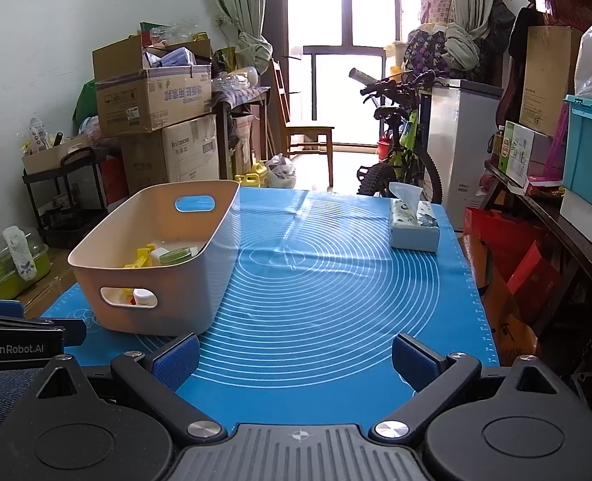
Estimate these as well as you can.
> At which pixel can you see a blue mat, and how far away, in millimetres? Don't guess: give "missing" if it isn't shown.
(336, 288), 469 millimetres
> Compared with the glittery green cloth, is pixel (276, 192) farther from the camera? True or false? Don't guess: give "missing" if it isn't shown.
missing
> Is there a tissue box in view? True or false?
True.
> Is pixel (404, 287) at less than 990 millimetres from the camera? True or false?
True.
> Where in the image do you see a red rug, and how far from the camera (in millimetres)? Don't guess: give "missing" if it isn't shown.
missing
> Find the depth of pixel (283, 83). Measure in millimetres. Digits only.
2297
